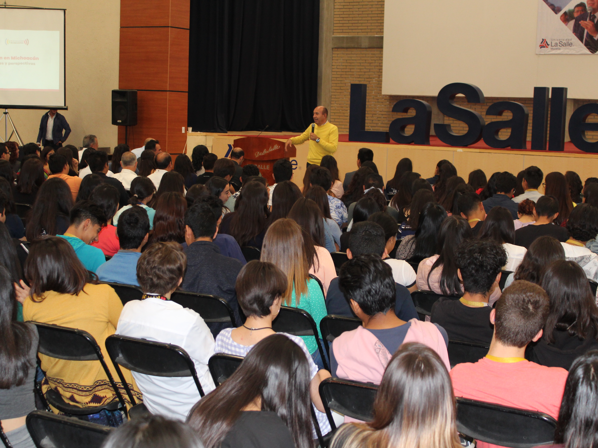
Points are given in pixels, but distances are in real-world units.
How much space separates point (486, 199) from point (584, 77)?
7.18 meters

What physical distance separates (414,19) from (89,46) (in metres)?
6.65

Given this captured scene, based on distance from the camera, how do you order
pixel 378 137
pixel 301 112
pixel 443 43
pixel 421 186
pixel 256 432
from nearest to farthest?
pixel 256 432 < pixel 421 186 < pixel 378 137 < pixel 443 43 < pixel 301 112

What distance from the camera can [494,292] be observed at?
3.20 m

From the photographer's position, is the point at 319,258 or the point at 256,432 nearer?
the point at 256,432

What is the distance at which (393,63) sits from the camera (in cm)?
1328

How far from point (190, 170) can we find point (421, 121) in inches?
185

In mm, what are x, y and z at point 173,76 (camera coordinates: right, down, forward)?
(-2386, -2804, 11619)

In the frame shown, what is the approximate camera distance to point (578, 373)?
1.45 m

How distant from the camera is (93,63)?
1203 centimetres

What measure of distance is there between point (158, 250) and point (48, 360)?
2.23 feet

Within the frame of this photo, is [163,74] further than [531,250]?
Yes

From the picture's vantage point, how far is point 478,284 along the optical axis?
107 inches

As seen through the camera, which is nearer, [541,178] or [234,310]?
[234,310]

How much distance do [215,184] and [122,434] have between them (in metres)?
4.21

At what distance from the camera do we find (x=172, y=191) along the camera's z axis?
4.26 metres

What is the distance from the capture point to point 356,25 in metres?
14.3

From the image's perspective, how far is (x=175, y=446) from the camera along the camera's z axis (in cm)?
103

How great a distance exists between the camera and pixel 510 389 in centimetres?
192

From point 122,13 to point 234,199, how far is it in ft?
25.9

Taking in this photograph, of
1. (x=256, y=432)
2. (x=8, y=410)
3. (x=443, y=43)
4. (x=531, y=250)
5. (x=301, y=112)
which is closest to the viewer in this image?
(x=256, y=432)

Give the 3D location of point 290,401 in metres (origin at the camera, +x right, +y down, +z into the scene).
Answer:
(-0.02, 0.47, 1.63)

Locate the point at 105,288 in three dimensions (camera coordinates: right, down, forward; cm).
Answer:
(-86, 29, 272)
